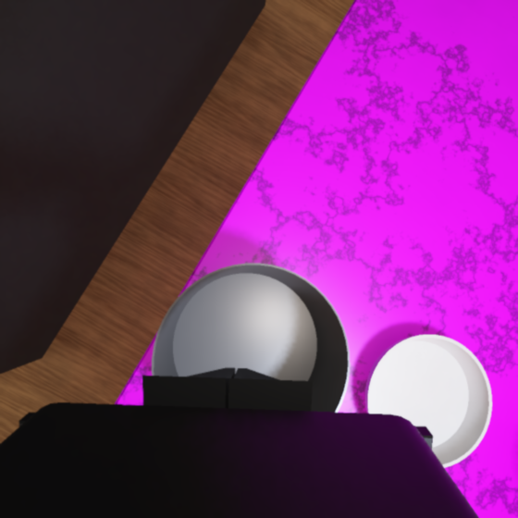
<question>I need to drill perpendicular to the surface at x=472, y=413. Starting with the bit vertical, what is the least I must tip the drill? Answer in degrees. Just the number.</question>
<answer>66</answer>
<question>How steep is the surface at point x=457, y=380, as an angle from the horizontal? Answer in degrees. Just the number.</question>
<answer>0</answer>
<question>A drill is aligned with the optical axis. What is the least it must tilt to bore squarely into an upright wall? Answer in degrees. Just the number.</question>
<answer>83</answer>
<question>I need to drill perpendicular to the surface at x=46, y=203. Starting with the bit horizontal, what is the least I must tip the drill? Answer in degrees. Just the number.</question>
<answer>0</answer>
